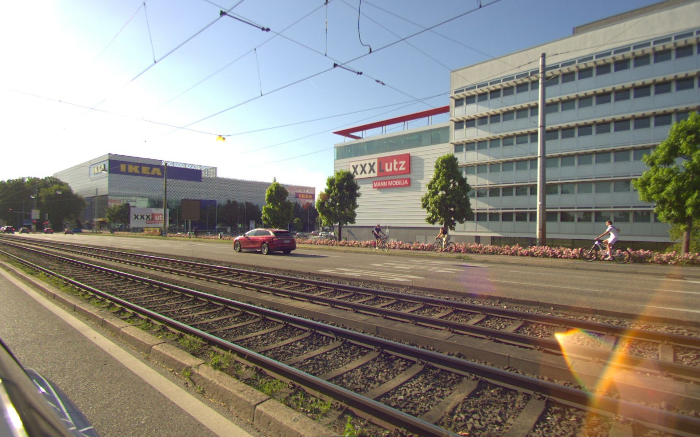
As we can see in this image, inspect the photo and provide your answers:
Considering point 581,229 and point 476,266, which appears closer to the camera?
point 476,266

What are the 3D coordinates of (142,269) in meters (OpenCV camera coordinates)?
(-8.16, 2.05, 14.70)

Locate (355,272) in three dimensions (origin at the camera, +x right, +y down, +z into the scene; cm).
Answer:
(42, 202, 1366)

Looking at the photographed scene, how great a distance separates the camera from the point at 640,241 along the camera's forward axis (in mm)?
40266

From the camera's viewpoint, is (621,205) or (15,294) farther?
(621,205)

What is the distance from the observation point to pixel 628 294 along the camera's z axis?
9202 mm

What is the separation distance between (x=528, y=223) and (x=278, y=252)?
39.3 metres

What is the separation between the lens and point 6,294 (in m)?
7.85

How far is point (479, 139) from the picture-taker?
51.4 meters

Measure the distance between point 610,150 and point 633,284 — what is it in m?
39.0

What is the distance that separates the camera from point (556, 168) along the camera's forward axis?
1812 inches

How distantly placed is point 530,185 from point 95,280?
159 feet

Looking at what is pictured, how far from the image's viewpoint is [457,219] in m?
25.2

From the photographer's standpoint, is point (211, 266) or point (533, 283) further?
point (211, 266)

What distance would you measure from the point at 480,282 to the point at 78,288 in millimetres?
11459

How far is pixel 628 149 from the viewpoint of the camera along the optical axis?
40963 mm

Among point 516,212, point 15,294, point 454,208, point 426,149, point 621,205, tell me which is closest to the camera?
point 15,294

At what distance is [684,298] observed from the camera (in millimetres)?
8790

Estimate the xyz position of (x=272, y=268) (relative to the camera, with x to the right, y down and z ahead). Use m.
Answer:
(-2.97, 2.06, 14.93)

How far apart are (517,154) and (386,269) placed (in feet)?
137

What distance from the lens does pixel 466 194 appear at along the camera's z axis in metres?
24.6

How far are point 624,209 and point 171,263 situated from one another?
149ft

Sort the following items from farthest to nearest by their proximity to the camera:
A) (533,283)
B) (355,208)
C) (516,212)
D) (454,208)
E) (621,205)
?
(516,212) → (621,205) → (355,208) → (454,208) → (533,283)
